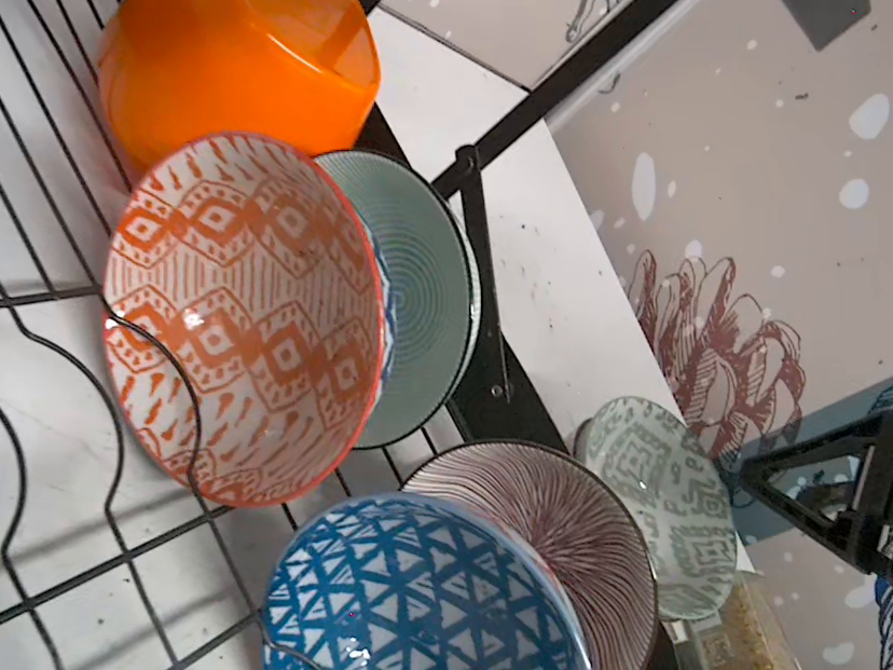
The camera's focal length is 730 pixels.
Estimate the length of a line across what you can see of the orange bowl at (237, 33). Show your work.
Real size ≈ 11.2 cm
Edges: (103, 41), (365, 18)
Apparent size = √((365 − 103)² + (41 − 18)²) = 263 px
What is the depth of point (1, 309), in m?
0.244
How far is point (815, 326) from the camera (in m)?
0.677
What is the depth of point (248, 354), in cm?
29.6
